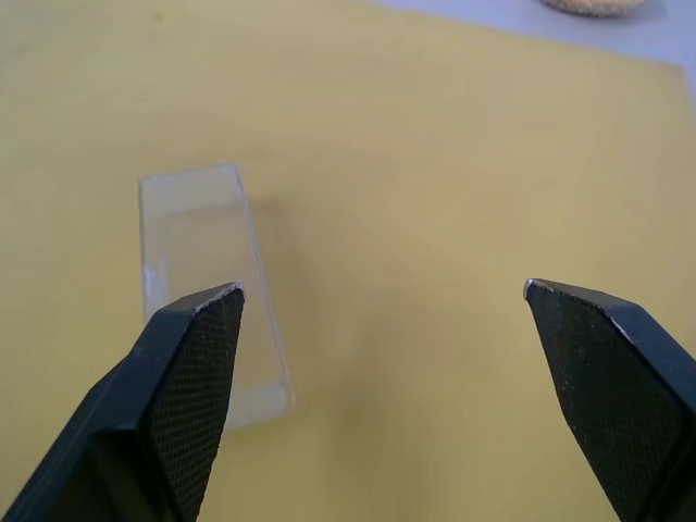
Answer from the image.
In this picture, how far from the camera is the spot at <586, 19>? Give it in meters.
Looks like 0.343 meters.

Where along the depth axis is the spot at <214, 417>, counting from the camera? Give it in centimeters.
I'd say 7.9 centimeters.

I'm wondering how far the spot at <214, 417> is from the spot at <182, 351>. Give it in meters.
Approximately 0.020 meters.

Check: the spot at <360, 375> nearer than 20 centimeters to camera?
yes

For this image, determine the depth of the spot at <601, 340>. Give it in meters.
Roughly 0.072 meters.

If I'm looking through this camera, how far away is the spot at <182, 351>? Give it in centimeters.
It's about 6.6 centimeters away.

